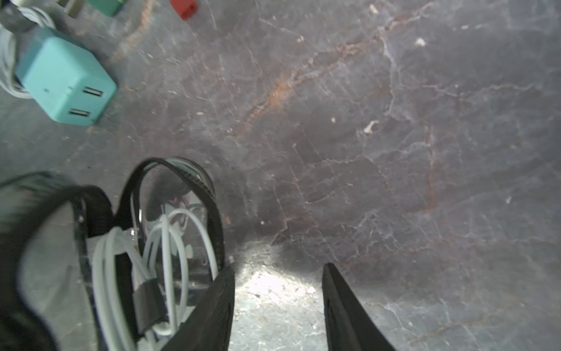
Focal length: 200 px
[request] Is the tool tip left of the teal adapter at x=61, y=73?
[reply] No.
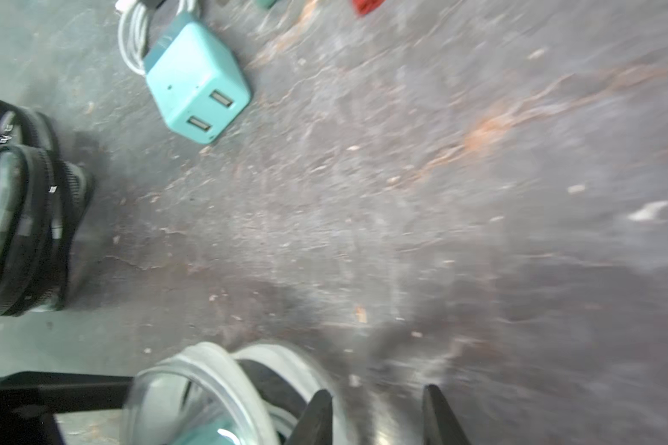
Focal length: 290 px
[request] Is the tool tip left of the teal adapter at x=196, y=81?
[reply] No.
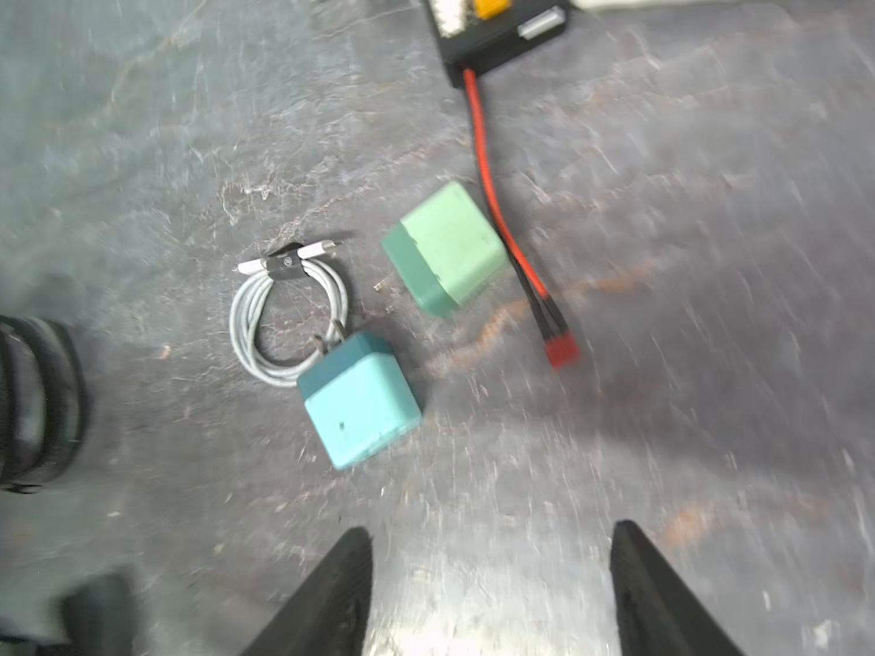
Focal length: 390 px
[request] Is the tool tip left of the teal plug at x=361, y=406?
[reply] No.
